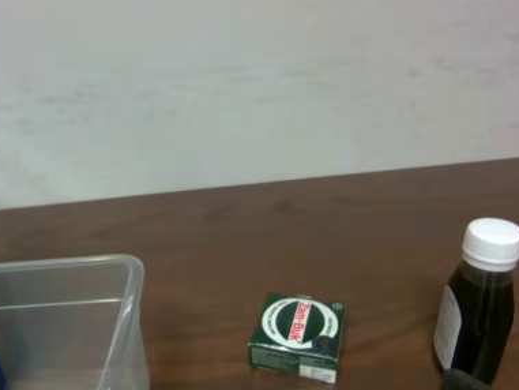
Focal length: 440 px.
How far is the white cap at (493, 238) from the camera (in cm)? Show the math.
True size: about 3.1 cm
Opposite edges: (493, 218), (493, 270)
Apparent size = 270 - 218 = 52 px
Depth = focal length * true size / apparent size = 440 * 3.1 / 52 = 26.2 cm
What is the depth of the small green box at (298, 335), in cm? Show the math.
True size: about 5.8 cm
Opposite edges: (258, 327), (339, 343)
Apparent size = sqrt((339 - 258)^2 + (343 - 327)^2) = 83 px
Depth = focal length * true size / apparent size = 440 * 5.8 / 83 = 30.7 cm
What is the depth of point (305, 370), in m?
0.307
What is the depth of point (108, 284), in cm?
29.3
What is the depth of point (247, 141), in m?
0.581
